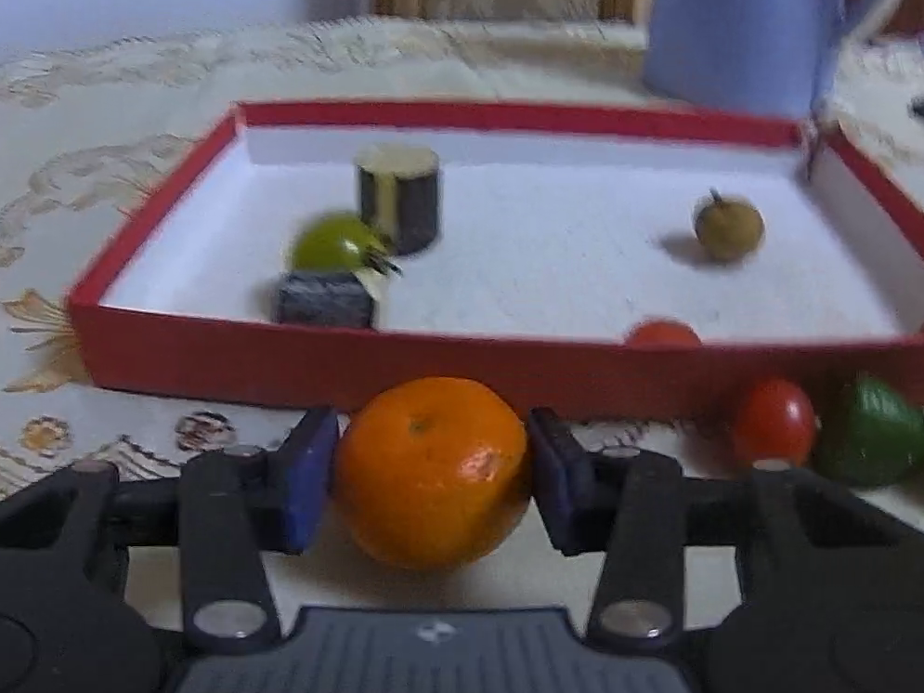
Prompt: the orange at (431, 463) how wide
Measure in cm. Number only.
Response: 3.8

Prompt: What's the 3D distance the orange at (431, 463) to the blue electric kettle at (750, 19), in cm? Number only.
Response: 40.9

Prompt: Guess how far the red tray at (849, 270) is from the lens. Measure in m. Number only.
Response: 0.265

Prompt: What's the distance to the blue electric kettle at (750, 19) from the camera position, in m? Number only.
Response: 0.412

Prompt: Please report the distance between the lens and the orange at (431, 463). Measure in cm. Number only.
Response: 12.3

